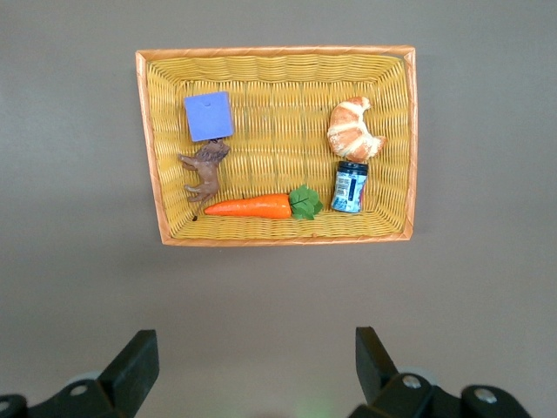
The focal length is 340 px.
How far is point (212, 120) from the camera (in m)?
0.481
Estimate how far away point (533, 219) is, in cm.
58.5
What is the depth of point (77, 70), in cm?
52.6
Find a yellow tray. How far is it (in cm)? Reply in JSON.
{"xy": [285, 91], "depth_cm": 53.2}
